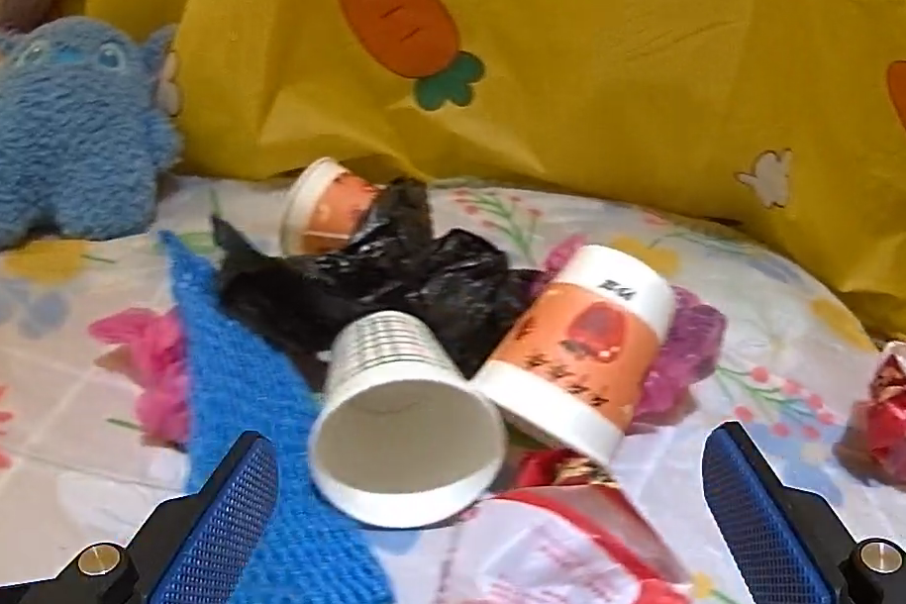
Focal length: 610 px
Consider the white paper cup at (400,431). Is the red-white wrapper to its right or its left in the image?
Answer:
right
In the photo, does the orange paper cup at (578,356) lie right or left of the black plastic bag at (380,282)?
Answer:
right
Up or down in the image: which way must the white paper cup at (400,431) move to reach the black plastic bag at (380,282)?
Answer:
up
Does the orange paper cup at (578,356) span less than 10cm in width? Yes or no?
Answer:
yes
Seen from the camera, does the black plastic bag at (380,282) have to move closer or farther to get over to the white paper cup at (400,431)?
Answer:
closer
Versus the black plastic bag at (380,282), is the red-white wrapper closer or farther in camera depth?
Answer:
closer
